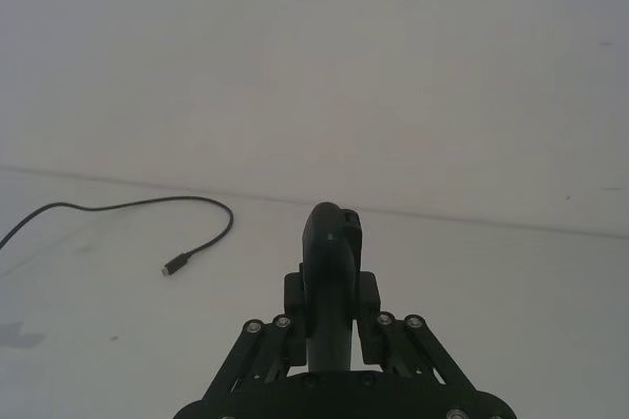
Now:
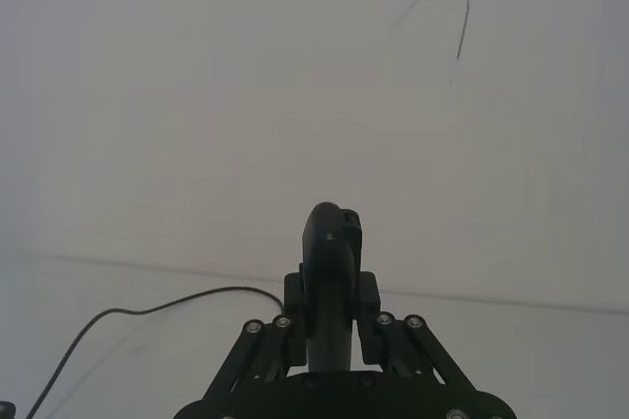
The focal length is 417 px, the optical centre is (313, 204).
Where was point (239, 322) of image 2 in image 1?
[192, 226]
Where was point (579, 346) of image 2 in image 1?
[507, 253]
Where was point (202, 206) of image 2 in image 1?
[155, 114]
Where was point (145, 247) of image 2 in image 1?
[94, 156]
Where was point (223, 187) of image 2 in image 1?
[177, 94]
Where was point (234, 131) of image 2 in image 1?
[190, 33]
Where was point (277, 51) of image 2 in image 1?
out of view
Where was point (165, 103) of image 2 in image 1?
out of view
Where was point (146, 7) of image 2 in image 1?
out of view
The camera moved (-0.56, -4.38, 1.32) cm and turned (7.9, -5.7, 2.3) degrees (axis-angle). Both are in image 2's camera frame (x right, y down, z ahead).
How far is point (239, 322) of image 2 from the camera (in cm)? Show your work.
In image 1: (192, 226)
Lens distortion: small
Without the rotation = (192, 226) rotated by (-7.9, 5.7, -2.3) degrees = (236, 287)
Parallax in y = 287 - 322 = -35 px
Pixels from centre = 287 - 204 = 83 px
Depth = (focal length * move down - pixels from centre * move ahead) / parallax = (417 * (-4.38) - 83 * 1.32) / (-35) = (-1826.46 - 109.56) / (-35) = -1936.02 / (-35) = 55.3 cm
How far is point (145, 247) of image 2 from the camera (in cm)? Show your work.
In image 1: (94, 156)
Lens distortion: small
Without the rotation = (94, 156) rotated by (-7.9, 5.7, -2.3) degrees = (145, 222)
Parallax in y = 222 - 247 = -25 px
Pixels from centre = 222 - 204 = 18 px
Depth = (focal length * move down - pixels from centre * move ahead) / parallax = (417 * (-4.38) - 18 * 1.32) / (-25) = (-1826.46 - 23.76) / (-25) = -1850.22 / (-25) = 74.0 cm
